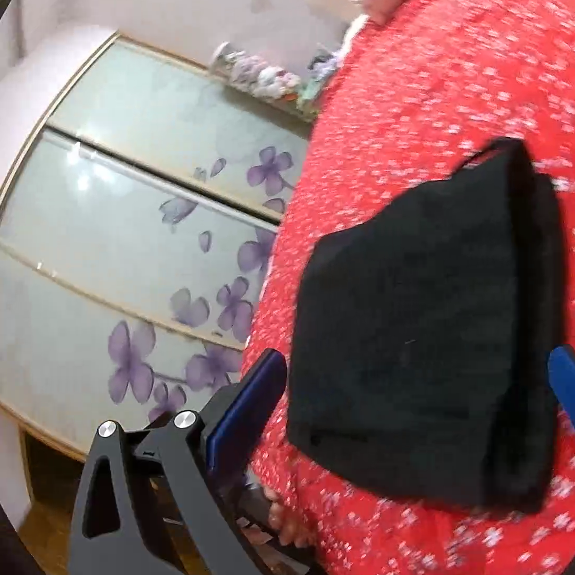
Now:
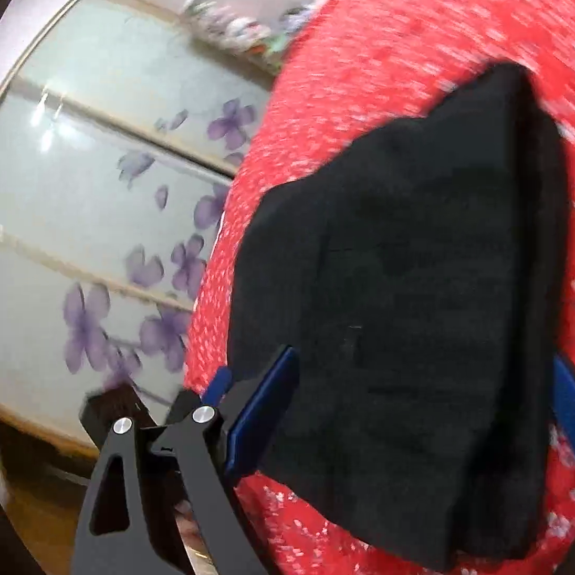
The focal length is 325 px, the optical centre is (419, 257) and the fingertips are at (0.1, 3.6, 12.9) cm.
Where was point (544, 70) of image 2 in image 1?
[541, 128]
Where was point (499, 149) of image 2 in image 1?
[502, 210]
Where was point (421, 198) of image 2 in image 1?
[448, 245]
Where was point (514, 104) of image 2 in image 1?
[510, 176]
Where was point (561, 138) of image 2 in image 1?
[554, 189]
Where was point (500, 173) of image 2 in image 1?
[504, 226]
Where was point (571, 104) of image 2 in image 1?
[562, 158]
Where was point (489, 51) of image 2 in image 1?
[497, 110]
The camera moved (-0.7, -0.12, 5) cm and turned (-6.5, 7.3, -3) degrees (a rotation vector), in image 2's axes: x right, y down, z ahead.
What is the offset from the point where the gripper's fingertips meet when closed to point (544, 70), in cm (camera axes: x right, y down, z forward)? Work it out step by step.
Same point in image 1: (541, 128)
Lens distortion: too large to triangulate
Depth ≈ 16.7 cm
Right of the camera ≈ 7.8 cm
Down from the camera ≈ -11.6 cm
From the fingertips = (right, down, depth) - fingertips = (7.8, -11.6, 16.7) - (0.1, 3.6, 12.9) = (7.7, -15.2, 3.8) cm
Would closing now pinch that exact spot? no
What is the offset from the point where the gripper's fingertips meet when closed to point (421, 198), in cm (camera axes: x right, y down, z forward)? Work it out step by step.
Same point in image 1: (448, 245)
Lens distortion: small
With the camera's turn undone = (448, 245) rotated by (6.5, -7.3, 3) degrees = (408, 208)
Parallax in x = 408 - 421 = -13 px
Pixels from centre = 408 - 419 = -11 px
Depth = (focal length × move right - pixels from centre × move ahead) / parallax = (325 × (-0.7) - (-11) × 5) / (-13) = (-227.5 - (-55)) / (-13) = -172.5 / (-13) = 13.3 cm
Right of the camera = (x - centre x) × depth / focal length = (421 - 419) × 13.3 / 325 = 0.1 cm
Down from the camera = (y - centre y) × depth / focal length = (198 - 257) × 13.3 / 325 = -2.4 cm
From the fingertips = (right, down, depth) - fingertips = (0.1, -2.4, 13.3) - (0.1, 3.6, 12.9) = (0.0, -6.0, 0.4) cm
Would closing now pinch that exact spot? no
